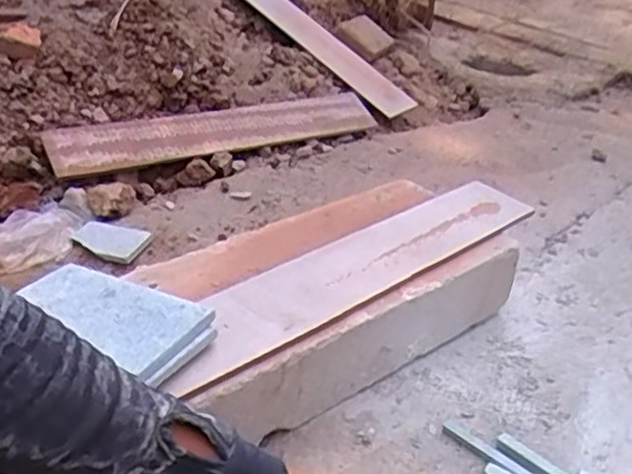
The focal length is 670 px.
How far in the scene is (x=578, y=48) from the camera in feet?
6.09

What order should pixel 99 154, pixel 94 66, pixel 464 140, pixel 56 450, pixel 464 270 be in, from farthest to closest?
pixel 464 140 → pixel 94 66 → pixel 99 154 → pixel 464 270 → pixel 56 450

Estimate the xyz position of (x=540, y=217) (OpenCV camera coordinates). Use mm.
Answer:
(364, -32, 1088)

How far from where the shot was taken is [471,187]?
2.874 ft

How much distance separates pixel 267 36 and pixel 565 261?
821mm

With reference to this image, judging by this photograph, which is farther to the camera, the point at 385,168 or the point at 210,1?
the point at 210,1

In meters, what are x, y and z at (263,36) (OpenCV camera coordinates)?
(-0.114, -0.437, 1.460)

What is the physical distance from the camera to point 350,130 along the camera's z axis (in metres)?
1.28

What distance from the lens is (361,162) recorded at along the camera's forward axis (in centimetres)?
120.4

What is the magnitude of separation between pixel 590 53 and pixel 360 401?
4.765 ft

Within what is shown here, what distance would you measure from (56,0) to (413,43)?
90.5cm

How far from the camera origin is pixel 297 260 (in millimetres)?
707

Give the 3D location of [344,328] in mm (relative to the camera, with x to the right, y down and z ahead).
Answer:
(27, 87, 637)

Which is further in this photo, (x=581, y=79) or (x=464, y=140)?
(x=581, y=79)

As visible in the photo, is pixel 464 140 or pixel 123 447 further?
pixel 464 140

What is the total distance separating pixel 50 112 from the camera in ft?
3.58

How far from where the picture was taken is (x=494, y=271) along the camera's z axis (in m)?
0.78

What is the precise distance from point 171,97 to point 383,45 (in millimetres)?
572

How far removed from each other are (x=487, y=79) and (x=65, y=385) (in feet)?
4.75

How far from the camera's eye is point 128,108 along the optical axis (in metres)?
1.15

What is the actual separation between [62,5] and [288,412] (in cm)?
96.5

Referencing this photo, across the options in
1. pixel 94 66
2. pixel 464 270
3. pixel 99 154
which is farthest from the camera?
pixel 94 66

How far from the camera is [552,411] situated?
2.321 ft
